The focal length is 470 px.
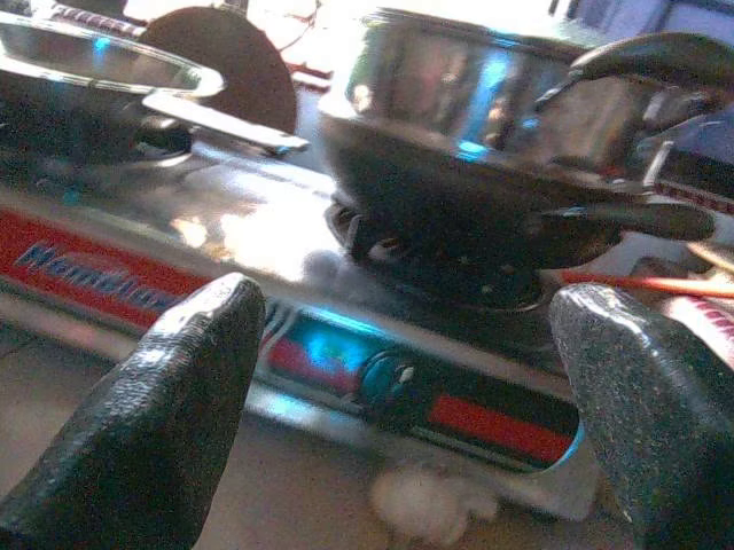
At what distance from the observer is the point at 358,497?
0.929 feet

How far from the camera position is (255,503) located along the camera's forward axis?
261 millimetres

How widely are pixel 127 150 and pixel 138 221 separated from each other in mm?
145

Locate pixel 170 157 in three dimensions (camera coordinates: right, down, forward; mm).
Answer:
(-205, -117, 480)

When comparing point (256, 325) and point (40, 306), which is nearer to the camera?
point (256, 325)

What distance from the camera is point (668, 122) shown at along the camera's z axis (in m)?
0.26

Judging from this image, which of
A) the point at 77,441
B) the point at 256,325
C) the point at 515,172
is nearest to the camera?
the point at 77,441

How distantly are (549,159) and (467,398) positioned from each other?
0.15m

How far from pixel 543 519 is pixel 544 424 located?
69 mm

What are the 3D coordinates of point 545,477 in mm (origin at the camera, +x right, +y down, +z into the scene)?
(104, 121, 272)

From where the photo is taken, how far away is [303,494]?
10.81 inches

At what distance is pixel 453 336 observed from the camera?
11.48 inches

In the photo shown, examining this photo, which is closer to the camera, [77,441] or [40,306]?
[77,441]

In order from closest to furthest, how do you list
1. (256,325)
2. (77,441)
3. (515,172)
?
(77,441) → (256,325) → (515,172)

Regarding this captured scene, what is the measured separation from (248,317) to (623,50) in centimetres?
21.9

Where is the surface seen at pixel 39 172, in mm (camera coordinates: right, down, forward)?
(-253, -76, 356)

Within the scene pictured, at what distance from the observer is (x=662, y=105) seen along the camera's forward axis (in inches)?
10.19

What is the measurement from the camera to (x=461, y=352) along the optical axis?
0.923 feet

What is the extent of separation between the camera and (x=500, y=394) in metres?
0.27

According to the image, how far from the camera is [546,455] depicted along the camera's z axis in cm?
27.1

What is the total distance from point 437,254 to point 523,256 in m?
0.06

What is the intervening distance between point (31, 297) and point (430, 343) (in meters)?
0.26
